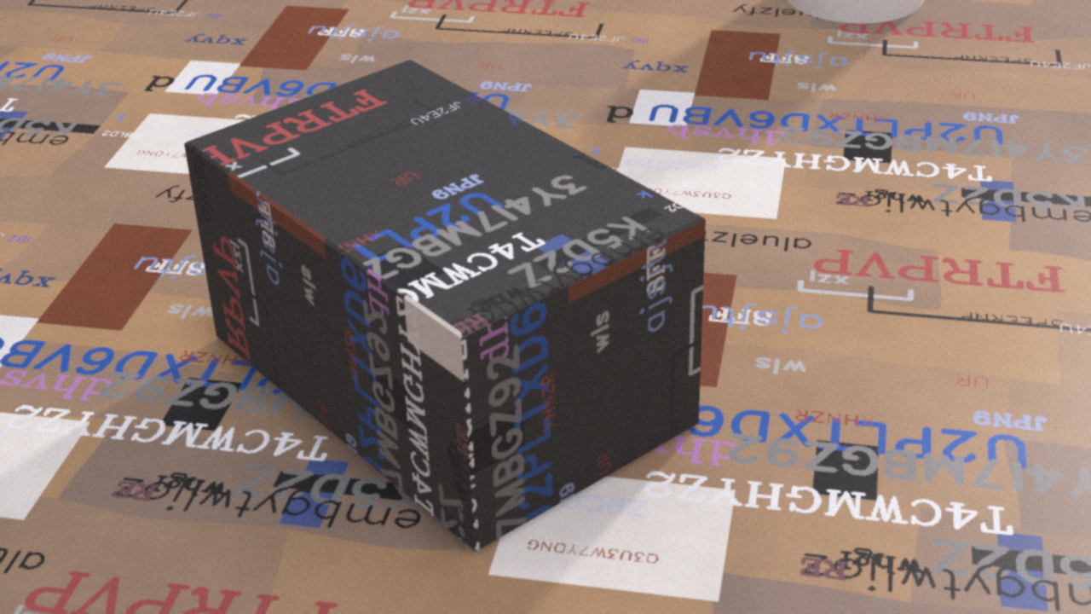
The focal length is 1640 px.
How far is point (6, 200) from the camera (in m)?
0.58
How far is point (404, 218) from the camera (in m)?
0.43
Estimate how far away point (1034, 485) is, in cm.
43.9
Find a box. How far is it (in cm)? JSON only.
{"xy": [453, 292], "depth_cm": 39.9}
